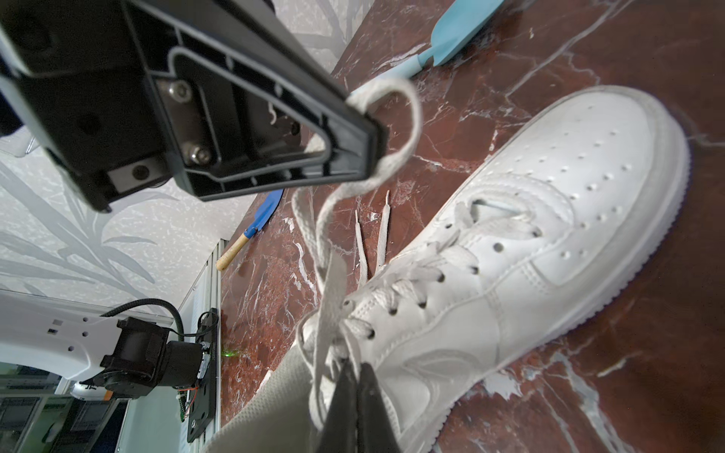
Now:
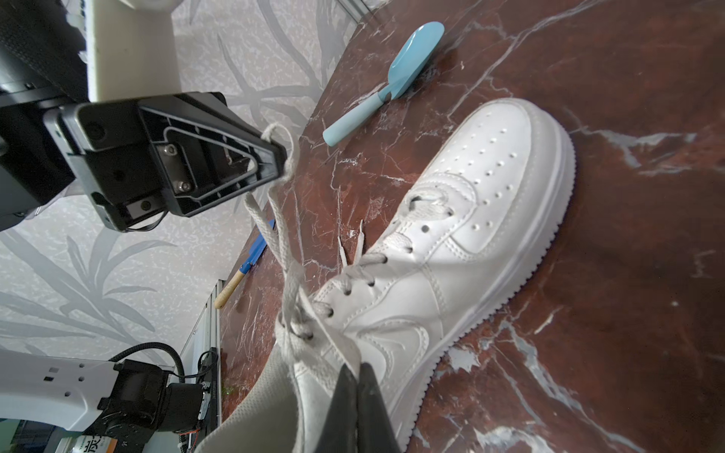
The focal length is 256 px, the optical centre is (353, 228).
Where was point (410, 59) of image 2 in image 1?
[463, 18]
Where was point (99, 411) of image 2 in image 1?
[101, 368]
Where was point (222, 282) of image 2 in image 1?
[224, 242]
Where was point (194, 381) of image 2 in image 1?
[193, 340]
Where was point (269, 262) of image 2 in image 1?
[276, 231]
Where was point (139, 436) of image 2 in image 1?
[137, 391]
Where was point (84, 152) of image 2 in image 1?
moved
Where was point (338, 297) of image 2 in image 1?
[381, 316]
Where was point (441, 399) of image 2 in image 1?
[469, 420]
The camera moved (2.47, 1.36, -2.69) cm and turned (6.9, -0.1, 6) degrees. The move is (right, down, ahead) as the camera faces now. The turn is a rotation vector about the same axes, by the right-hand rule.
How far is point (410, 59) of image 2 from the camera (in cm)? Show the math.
Match in image 1: (463, 18)
Lens distortion: small, but non-square pixels can throw off triangulation
Depth ≈ 31.9 cm
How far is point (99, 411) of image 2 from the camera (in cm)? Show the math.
Match in image 1: (101, 368)
Lens distortion: small, but non-square pixels can throw off triangulation
Depth ≈ 31.6 cm
